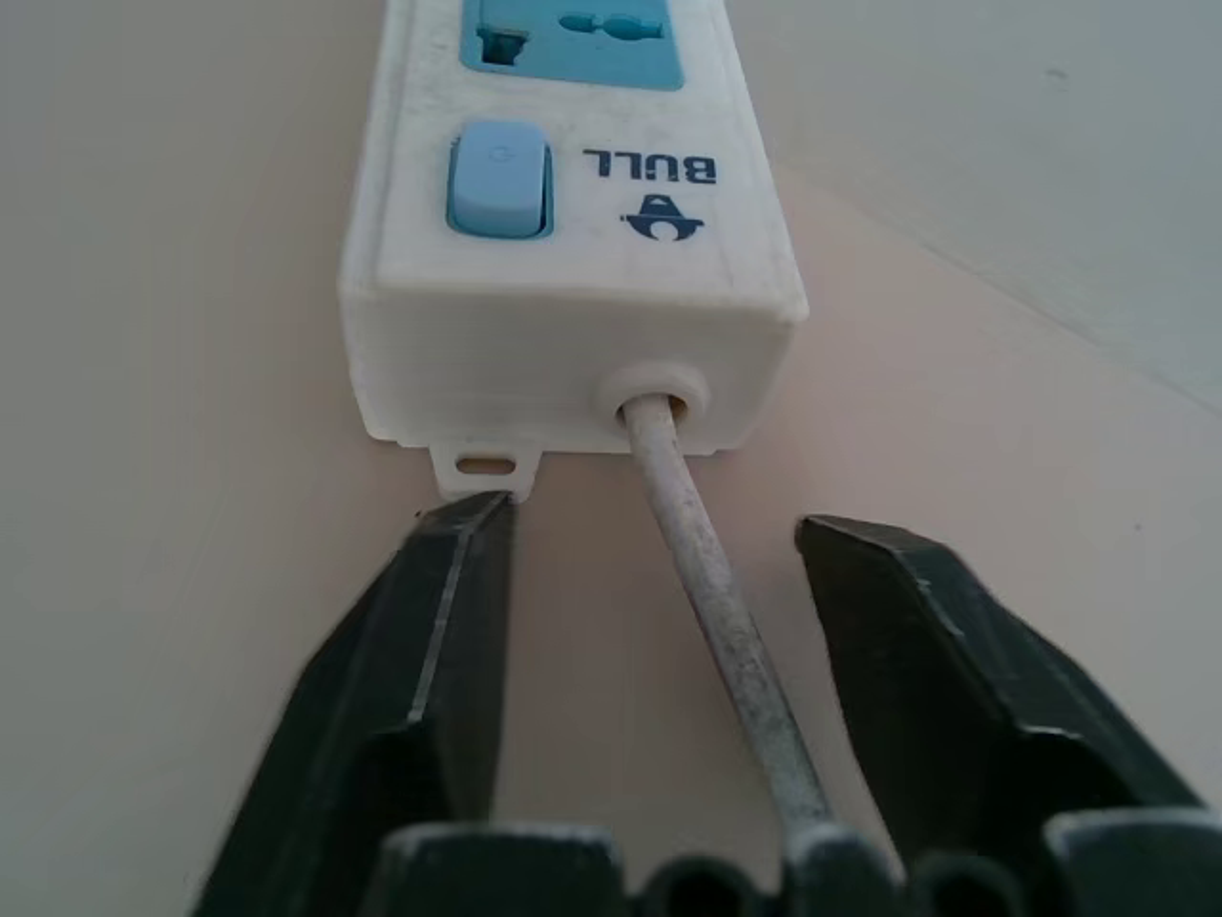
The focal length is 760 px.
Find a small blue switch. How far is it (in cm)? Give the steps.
Pixel: (499, 167)
Edges: (451, 179), (548, 179)
Size in the image = 548 − 451 = 97 px
True size ≈ 1.2 cm
Distance from the camera = focal length × true size ÷ size in the image = 760 × 1.2 ÷ 97 = 9.4 cm
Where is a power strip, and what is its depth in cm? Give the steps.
Pixel: (569, 249)
Edges: (346, 249), (789, 249)
Size in the image = 789 − 346 = 443 px
True size ≈ 5.8 cm
Distance from the camera = focal length × true size ÷ size in the image = 760 × 5.8 ÷ 443 = 10.0 cm
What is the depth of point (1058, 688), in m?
0.063
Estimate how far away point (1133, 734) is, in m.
0.063
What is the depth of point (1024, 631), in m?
0.068
